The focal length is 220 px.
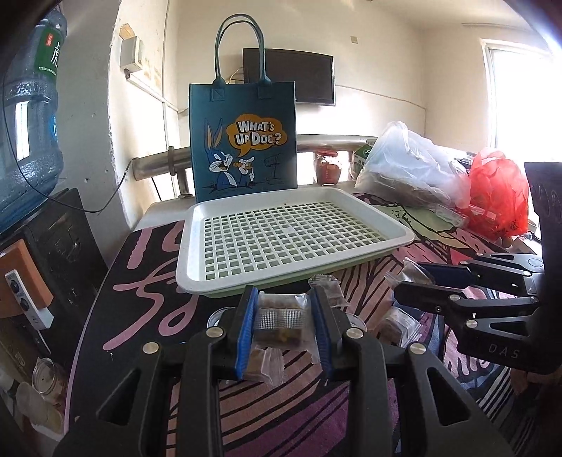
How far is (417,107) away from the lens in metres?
1.865

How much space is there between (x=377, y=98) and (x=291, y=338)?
2330 mm

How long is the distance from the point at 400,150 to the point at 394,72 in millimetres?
2138

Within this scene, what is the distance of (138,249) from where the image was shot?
317 mm

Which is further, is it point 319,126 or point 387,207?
point 319,126

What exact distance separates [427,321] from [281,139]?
477 millimetres

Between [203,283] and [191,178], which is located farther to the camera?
[191,178]

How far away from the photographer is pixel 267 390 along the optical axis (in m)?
0.136

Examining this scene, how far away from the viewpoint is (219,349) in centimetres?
7.0

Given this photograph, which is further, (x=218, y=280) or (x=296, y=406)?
(x=218, y=280)

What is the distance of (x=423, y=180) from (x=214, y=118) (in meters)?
0.530

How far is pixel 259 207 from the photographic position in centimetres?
42.7

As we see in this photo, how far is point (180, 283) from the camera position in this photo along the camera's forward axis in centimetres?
19.6

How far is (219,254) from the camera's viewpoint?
28.5 centimetres

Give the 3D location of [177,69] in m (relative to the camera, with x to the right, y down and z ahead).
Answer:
(-0.778, -1.236, 1.107)

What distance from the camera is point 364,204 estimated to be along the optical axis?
1.251 ft

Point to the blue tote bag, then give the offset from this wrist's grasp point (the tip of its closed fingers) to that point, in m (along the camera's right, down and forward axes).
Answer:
[242,141], offset (-0.093, -0.259, 0.341)

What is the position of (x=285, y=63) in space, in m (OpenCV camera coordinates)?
(0.020, -1.302, 1.252)
